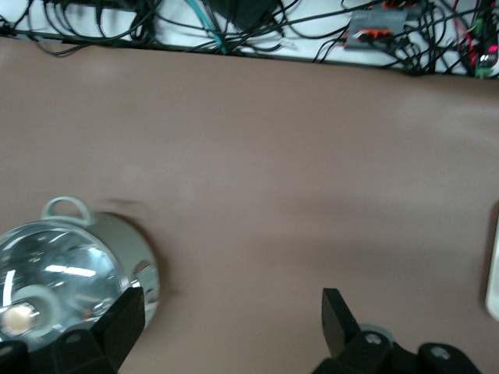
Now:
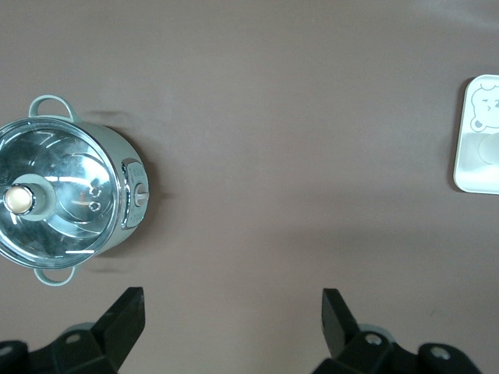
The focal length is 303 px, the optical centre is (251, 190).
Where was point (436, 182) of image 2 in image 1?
[466, 304]
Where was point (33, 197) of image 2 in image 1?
[36, 313]
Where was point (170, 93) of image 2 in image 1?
[190, 187]
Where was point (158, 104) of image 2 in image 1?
[177, 197]
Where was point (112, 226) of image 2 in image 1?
hidden
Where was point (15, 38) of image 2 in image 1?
[42, 121]
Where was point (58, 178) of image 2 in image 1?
[63, 271]
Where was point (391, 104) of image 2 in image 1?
[419, 217]
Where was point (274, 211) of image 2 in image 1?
[288, 320]
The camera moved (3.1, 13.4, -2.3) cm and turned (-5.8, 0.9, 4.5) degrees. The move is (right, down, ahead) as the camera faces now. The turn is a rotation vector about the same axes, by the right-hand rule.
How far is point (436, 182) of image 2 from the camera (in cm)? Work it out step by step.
Same point in image 1: (466, 304)
Lens distortion: small
With the camera's turn undone = (466, 304) rotated by (5.8, -0.9, -4.5) degrees = (460, 253)
Disparity in y = 253 - 182 = 71 px
Pixels from centre = 253 - 190 = 63 px
Depth = (focal length * move down - pixels from centre * move ahead) / disparity = (303 * 13.4 - 63 * (-2.3)) / 71 = (4060.2 - (-144.9)) / 71 = 4205.1 / 71 = 59.2 cm
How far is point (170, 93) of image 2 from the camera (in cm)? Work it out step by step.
Same point in image 1: (190, 187)
Lens distortion: small
With the camera's turn undone = (190, 187) rotated by (5.8, -0.9, -4.5) degrees = (183, 161)
Disparity in y = 161 - 93 = 68 px
Pixels from centre = 161 - 190 = -29 px
Depth = (focal length * move down - pixels from centre * move ahead) / disparity = (303 * 13.4 - (-29) * (-2.3)) / 68 = (4060.2 - 66.7) / 68 = 3993.5 / 68 = 58.7 cm
